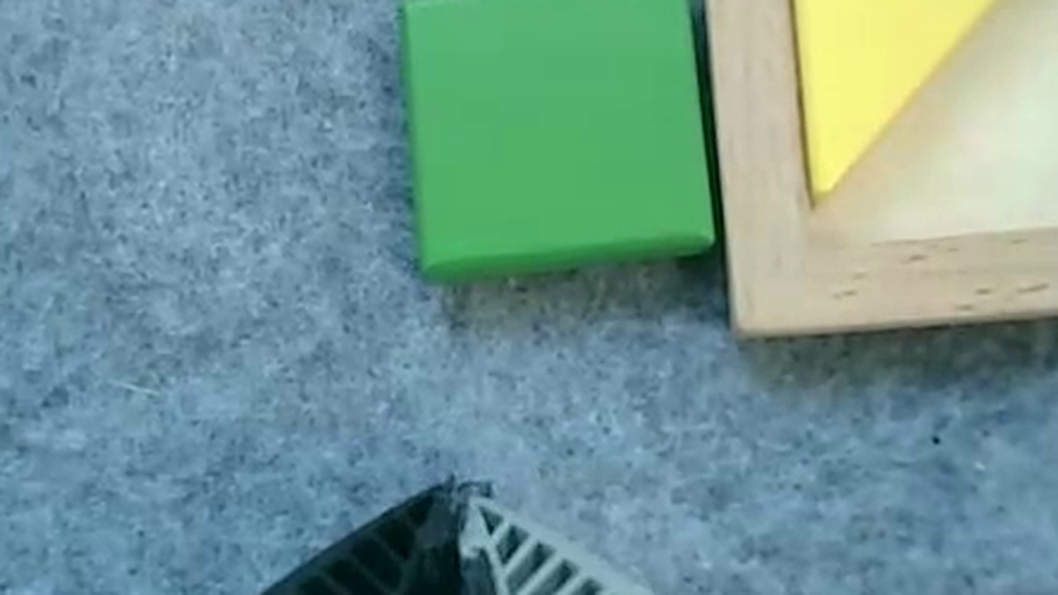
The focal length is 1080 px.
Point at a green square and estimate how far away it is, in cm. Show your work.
Position in the image: (555, 91)
Endpoints: (411, 137), (698, 104)
Apparent size = sqrt((698 - 411)^2 + (137 - 104)^2) = 289 px
True size: about 3.3 cm
Distance from the camera = focal length * true size / apparent size = 1080 * 3.3 / 289 = 12.3 cm
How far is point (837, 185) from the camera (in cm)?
12.5
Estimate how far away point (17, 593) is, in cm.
13.7
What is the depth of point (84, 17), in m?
0.142
